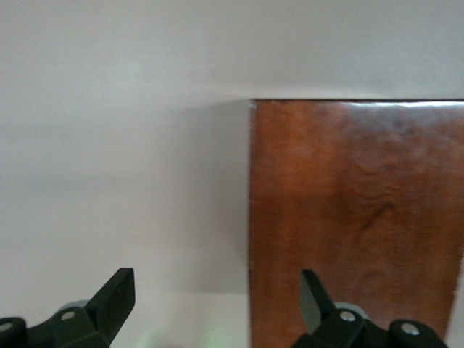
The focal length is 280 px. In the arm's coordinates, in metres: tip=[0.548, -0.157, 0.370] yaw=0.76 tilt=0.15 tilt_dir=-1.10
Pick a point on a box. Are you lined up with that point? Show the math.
Box: pixel (356, 217)
Going straight down, the gripper lands at: (237, 163)
Error right in the image ≈ 0.144 m
Error up in the image ≈ -0.025 m
Image right, in the arm's axes = (cos(yaw), sin(yaw)) = (cos(0.76), sin(0.76)) = (0.725, 0.689)
Image up, in the arm's axes = (-sin(yaw), cos(yaw)) = (-0.689, 0.725)
Move = error right * image right + error up * image up = 0.144 * (0.725, 0.689) + (-0.025) * (-0.689, 0.725) = (0.122, 0.081) m
Goal = tip + move = (0.548, -0.157) + (0.122, 0.081) = (0.670, -0.076) m
Distance to move = sqrt(0.122^2 + 0.081^2) = 0.146 m
Lined up (within 0.02 m)? 0.146 >= 0.02, so no
